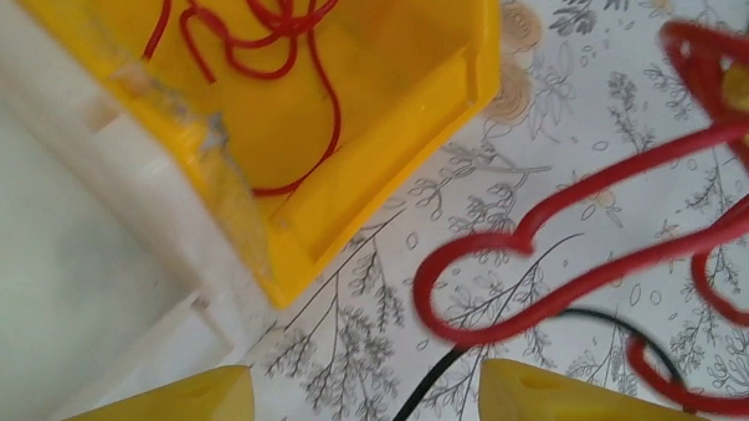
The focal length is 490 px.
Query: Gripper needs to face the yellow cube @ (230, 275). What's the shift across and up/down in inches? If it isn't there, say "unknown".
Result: unknown
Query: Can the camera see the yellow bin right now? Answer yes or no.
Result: Yes
